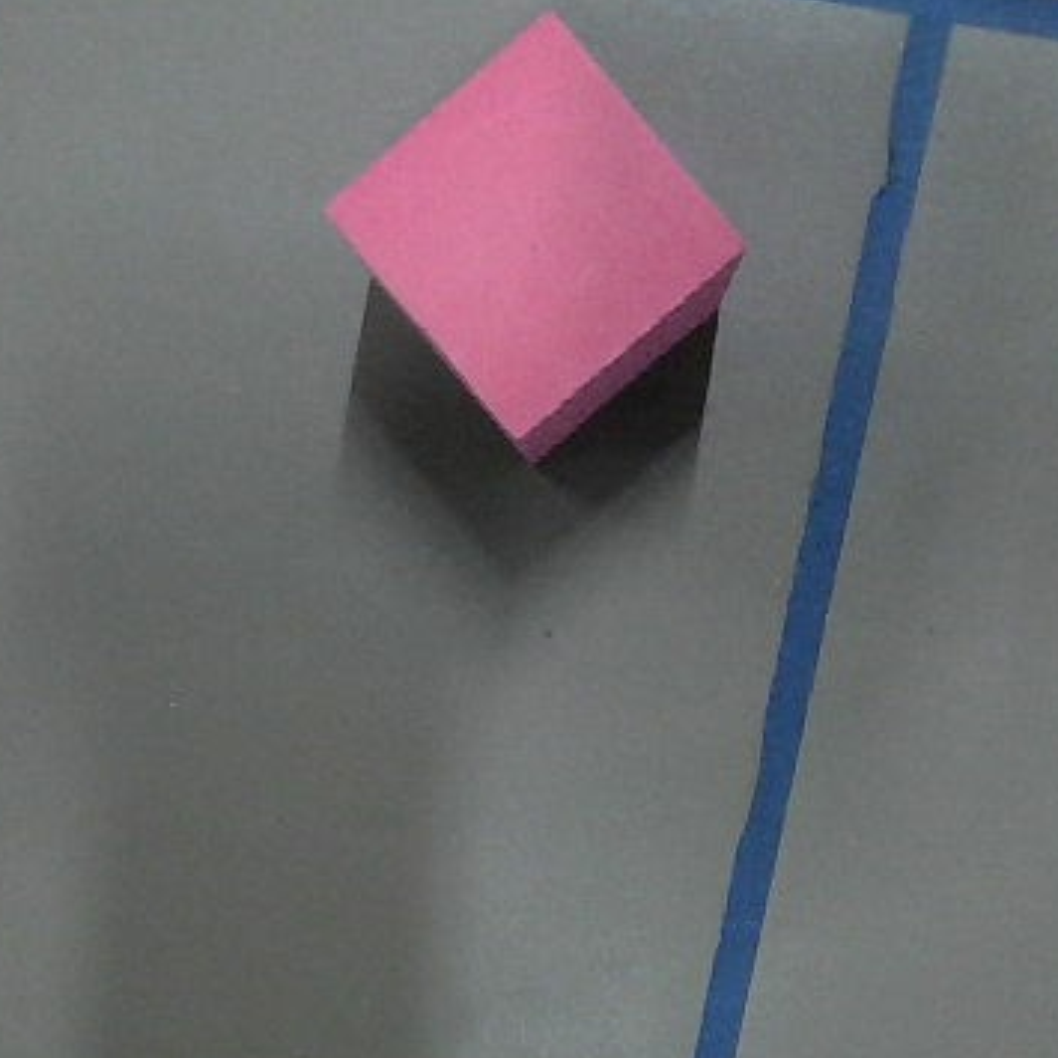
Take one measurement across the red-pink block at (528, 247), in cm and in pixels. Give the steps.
Physical span ~ 6.0 cm
Edge pixels: (424, 334), (660, 137)
Span in the image = sqrt((660 - 424)**2 + (334 - 137)**2) = 307 px
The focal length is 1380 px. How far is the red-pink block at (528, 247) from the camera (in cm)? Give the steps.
Distance from the camera = focal length * physical span / span in the image = 1380 * 6.0 / 307 = 27.0 cm
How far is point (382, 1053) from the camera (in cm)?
35.5
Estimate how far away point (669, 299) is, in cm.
27.4
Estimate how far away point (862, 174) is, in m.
0.326
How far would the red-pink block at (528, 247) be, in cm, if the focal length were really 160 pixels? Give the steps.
Distance from the camera = focal length * physical span / span in the image = 160 * 6.0 / 307 = 3.1 cm
